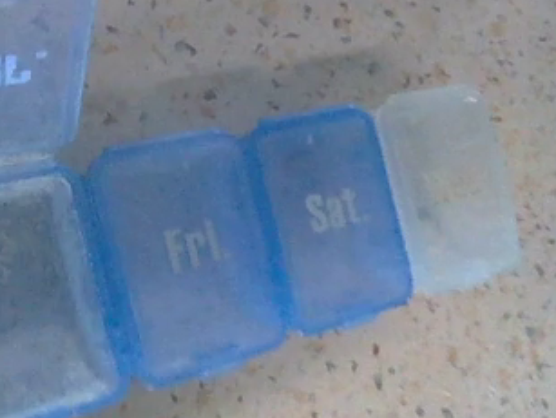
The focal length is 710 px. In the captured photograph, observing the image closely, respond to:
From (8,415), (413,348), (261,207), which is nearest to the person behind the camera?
(8,415)

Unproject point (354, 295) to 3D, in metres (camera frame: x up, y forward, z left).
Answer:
(-0.016, 0.127, -0.014)

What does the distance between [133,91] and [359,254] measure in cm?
5.4

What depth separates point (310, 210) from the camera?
5.06 inches

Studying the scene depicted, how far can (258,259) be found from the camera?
0.12m

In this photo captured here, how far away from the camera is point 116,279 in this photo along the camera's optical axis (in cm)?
11.1

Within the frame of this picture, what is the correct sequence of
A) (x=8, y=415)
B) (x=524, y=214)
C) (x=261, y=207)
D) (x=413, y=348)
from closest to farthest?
(x=8, y=415), (x=261, y=207), (x=413, y=348), (x=524, y=214)

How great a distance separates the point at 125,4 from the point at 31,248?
2.29 inches

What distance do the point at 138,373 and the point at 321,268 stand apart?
37mm

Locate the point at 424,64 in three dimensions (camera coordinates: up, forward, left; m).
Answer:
(0.035, 0.173, -0.036)

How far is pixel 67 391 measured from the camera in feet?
0.35

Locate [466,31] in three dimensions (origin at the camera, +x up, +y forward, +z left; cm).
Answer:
(4.5, 18.0, -4.8)

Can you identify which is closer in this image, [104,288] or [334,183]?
[104,288]

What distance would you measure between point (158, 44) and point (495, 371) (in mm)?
110

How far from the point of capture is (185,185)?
119 millimetres

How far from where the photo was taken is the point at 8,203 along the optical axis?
106 millimetres

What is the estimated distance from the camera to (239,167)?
0.412ft

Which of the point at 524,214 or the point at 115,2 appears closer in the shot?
the point at 115,2

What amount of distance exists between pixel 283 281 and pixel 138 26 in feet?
0.20

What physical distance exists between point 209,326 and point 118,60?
57mm

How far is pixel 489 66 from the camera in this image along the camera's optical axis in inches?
7.18

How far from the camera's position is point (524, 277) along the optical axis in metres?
0.18

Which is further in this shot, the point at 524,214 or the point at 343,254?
the point at 524,214
